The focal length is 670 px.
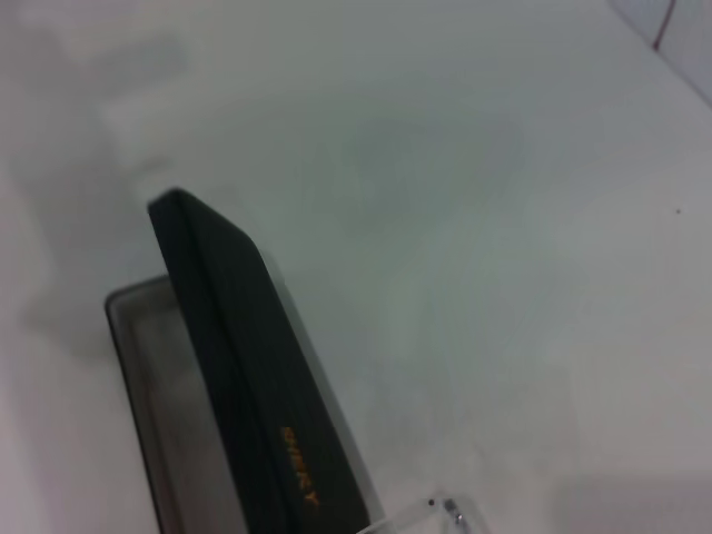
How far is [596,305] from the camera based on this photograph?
1.235ft

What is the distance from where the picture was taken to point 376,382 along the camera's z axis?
13.68 inches

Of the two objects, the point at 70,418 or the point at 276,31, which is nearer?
the point at 70,418

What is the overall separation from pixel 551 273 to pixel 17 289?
0.296 meters

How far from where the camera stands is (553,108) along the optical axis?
18.35 inches

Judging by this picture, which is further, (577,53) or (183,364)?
(577,53)

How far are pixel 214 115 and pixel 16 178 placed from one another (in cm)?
12.7

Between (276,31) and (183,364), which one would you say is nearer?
(183,364)

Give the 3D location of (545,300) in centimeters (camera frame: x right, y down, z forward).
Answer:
(10.2, 1.8, 37.7)

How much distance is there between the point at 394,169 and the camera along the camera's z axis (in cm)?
43.0

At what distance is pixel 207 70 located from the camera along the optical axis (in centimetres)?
47.4

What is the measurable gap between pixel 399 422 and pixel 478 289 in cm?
9.2

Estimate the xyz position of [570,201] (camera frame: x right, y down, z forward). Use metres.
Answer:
(0.128, -0.041, 0.418)

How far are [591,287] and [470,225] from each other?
78 millimetres

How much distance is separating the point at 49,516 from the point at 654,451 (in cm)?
28.6

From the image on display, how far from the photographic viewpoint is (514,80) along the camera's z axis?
1.576ft

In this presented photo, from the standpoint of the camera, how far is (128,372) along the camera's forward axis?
0.347m

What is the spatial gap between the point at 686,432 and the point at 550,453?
0.071 m

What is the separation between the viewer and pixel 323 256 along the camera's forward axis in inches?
15.35

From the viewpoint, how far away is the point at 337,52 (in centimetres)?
49.1

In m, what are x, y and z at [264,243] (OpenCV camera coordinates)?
(-0.058, -0.015, 0.394)
